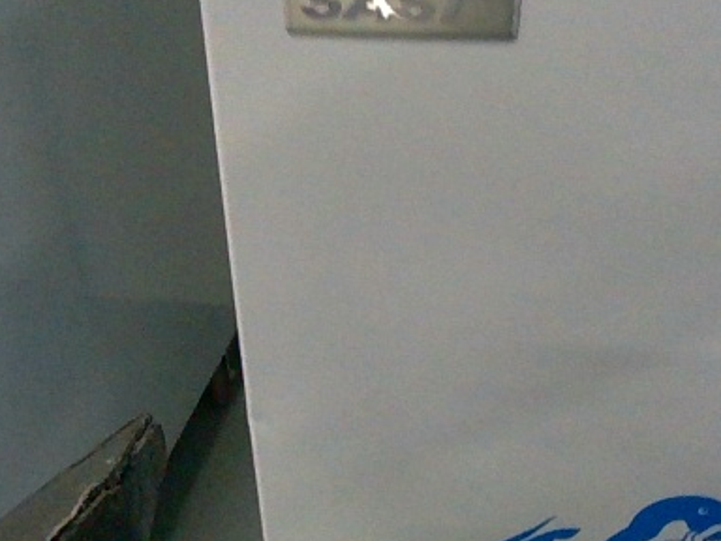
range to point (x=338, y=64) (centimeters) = 22.9
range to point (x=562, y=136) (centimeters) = 22.9
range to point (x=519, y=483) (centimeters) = 30.9
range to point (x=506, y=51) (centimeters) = 21.9
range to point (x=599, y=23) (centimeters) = 21.1
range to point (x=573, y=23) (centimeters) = 21.2
